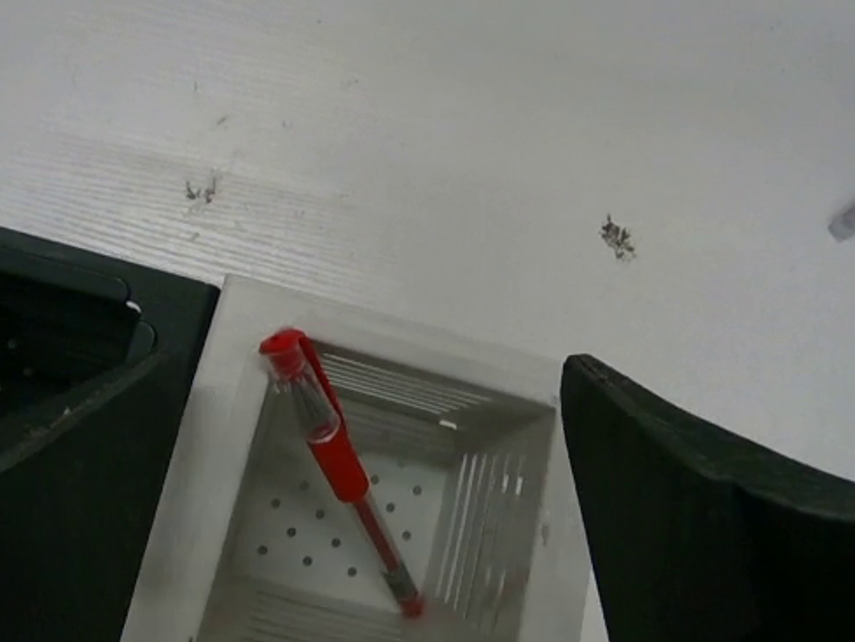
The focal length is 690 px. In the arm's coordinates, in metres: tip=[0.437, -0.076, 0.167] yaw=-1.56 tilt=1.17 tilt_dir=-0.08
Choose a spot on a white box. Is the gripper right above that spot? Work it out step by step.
White box: pixel (236, 382)
Going straight down, the gripper lands at: (309, 423)
Offset right in the picture ≈ -0.028 m
Offset up in the picture ≈ -0.002 m
Picture right, in the arm's axes = (cos(yaw), sin(yaw)) = (cos(-1.56), sin(-1.56)) = (0.011, -1.000)
Picture up, in the arm's axes = (-sin(yaw), cos(yaw)) = (1.000, 0.011)
Move = offset right × picture right + offset up × picture up = -0.028 × (0.011, -1.000) + (-0.002) × (1.000, 0.011) = (-0.002, 0.028) m
New position = tip + move = (0.437, -0.076) + (-0.002, 0.028) = (0.435, -0.048) m
Distance to move = √((-0.002)² + 0.028²) = 0.028 m
Lined up (within 0.02 m)? 0.028 ≥ 0.02, so no
